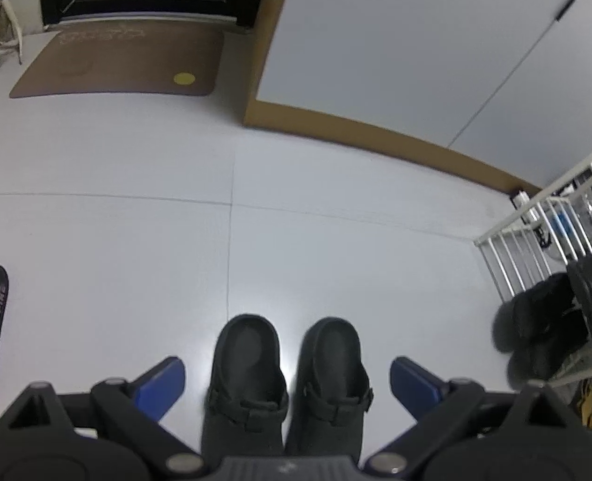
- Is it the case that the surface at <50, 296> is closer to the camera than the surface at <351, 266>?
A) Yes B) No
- A
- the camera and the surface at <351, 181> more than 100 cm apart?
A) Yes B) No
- B
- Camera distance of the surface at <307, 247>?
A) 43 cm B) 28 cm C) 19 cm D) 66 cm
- D
